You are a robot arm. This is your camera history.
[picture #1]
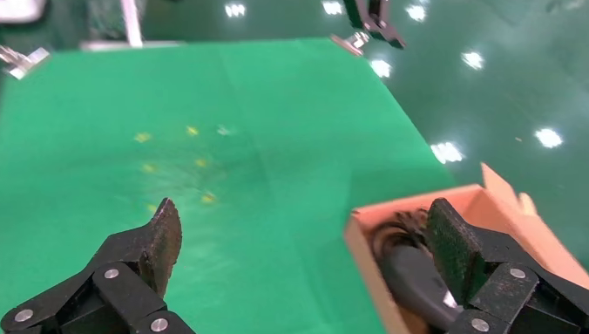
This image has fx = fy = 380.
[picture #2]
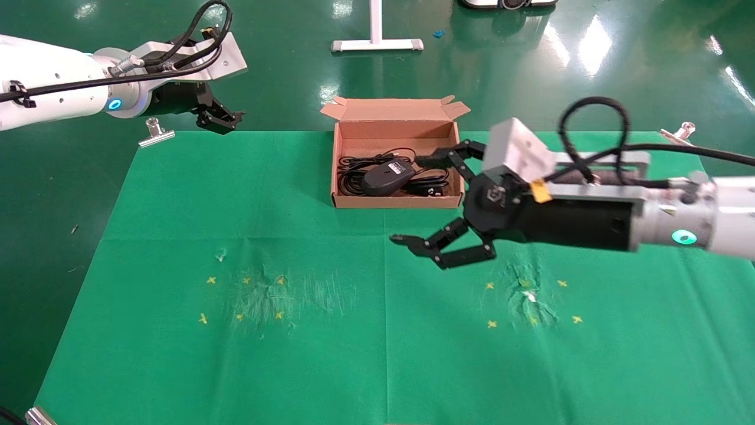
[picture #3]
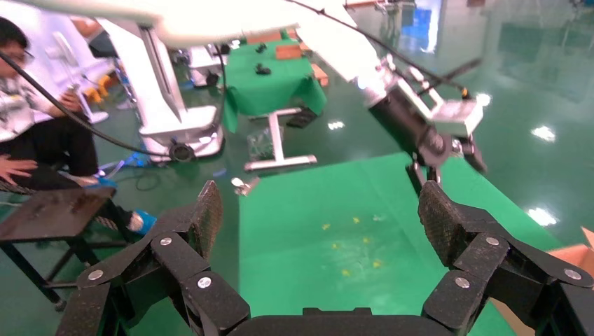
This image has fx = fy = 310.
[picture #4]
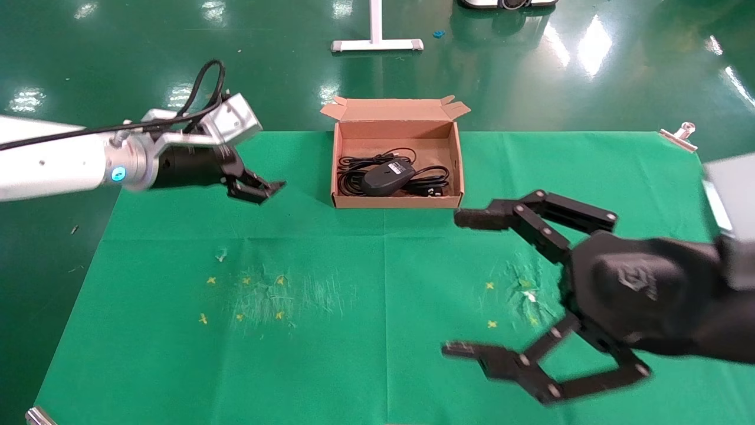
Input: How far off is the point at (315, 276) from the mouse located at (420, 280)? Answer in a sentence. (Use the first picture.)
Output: A string stretched from the mouse located at (420, 280) to the point at (315, 276) would measure 0.107m.
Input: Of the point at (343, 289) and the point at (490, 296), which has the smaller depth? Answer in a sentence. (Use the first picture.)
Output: Depth-wise, of the point at (343, 289) and the point at (490, 296), the nearer is the point at (490, 296).
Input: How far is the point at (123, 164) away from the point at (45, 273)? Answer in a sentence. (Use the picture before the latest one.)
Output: The point at (45, 273) lies at a distance from the point at (123, 164) of about 1.052m.
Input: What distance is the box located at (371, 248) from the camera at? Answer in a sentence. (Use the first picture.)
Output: The box located at (371, 248) sits 0.411m from the camera.
